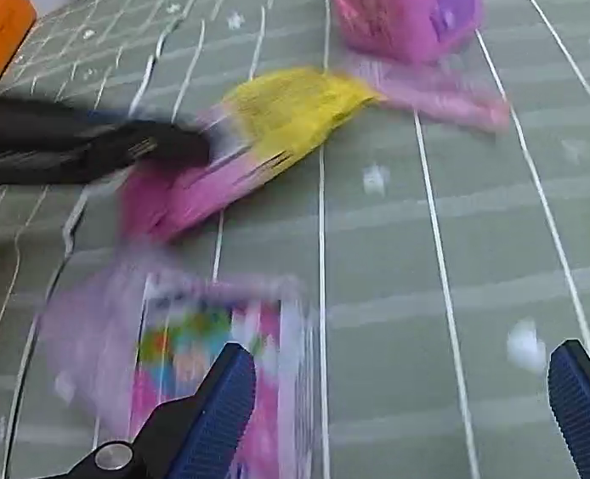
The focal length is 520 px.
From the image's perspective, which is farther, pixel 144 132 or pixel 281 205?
pixel 281 205

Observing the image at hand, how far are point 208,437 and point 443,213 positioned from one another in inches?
6.26

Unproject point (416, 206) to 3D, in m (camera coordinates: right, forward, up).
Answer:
(0.053, 0.228, 0.014)

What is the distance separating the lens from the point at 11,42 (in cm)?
50.0

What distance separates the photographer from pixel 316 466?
0.170 meters

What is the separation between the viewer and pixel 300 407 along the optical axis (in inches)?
7.23

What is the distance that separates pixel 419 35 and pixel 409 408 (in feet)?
0.653

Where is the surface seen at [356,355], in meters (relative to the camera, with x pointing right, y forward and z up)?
(0.022, 0.193, -0.043)

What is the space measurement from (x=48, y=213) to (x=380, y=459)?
0.776ft

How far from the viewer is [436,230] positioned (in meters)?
0.217

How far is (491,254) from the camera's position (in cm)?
20.3

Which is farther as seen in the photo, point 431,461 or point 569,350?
point 431,461

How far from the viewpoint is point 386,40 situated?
0.936ft

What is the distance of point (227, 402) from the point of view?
0.349ft

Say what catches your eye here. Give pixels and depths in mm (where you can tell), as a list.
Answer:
- colourful packet (264,412)
- green grid cloth (570,242): 195 mm

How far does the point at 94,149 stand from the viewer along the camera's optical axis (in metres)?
0.163

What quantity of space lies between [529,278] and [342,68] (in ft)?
0.594
